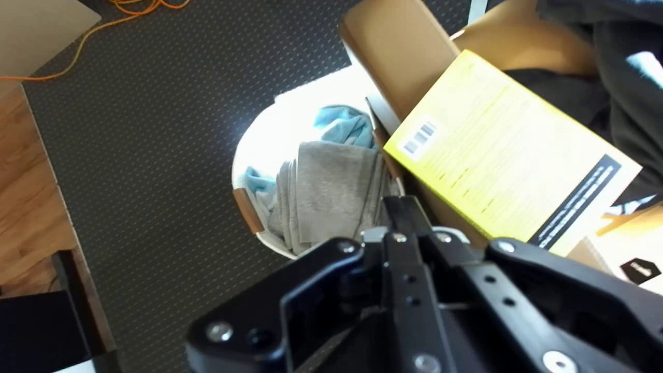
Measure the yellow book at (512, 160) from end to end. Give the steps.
Actual size: about 20.5 cm
Opposite edges: (428, 91), (590, 224)
Size in the image = sqrt((590 - 428)^2 + (224 - 91)^2) = 210 px
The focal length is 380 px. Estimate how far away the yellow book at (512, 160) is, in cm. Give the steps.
Distance = focal length * actual size / size in the image = 380 * 20.5 / 210 = 37.1 cm
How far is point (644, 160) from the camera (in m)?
0.529
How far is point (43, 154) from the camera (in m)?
1.506
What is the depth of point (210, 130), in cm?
132.6
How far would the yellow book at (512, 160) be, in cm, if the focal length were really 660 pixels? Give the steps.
Distance = focal length * actual size / size in the image = 660 * 20.5 / 210 = 64.4 cm
